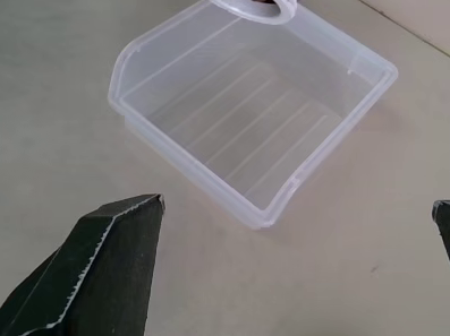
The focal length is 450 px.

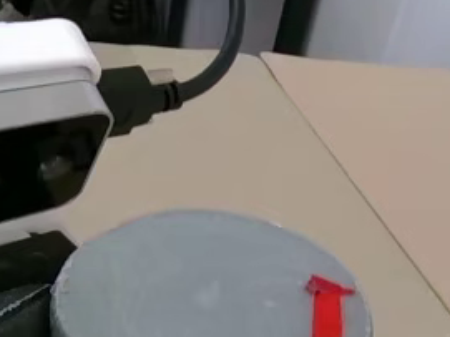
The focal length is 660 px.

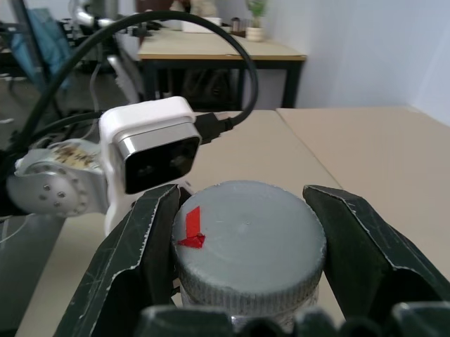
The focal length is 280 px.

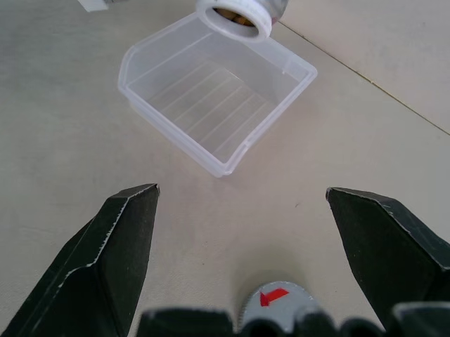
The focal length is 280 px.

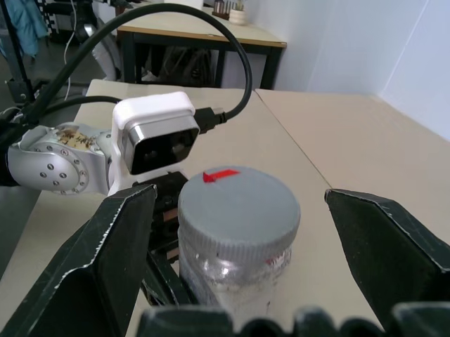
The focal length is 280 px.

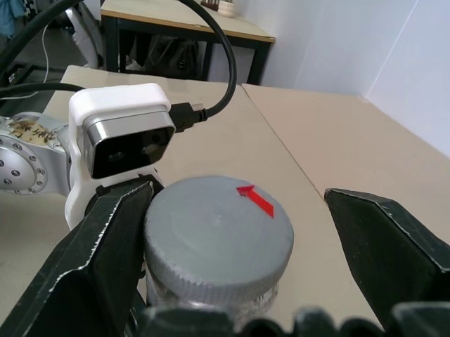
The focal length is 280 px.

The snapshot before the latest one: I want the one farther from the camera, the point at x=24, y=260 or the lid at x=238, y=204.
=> The point at x=24, y=260.
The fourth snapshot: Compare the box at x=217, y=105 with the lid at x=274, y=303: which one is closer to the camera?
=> The lid.
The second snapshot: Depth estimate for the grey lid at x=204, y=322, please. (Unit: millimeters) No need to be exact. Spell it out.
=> Ninety-one millimetres.
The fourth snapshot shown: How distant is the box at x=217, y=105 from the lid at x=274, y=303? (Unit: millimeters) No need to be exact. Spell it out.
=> One hundred sixty-eight millimetres.
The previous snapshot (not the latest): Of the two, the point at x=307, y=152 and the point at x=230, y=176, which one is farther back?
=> The point at x=307, y=152.
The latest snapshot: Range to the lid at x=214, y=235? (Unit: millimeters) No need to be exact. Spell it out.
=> Seventy-eight millimetres.
